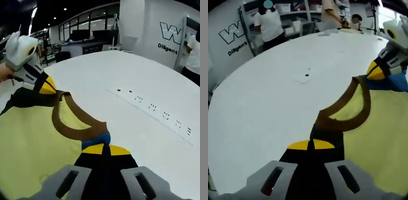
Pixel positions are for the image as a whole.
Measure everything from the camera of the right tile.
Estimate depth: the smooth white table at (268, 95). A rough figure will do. 22 cm
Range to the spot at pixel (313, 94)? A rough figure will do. 19 cm
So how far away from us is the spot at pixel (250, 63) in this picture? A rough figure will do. 48 cm
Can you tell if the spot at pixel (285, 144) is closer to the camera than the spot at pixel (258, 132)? yes
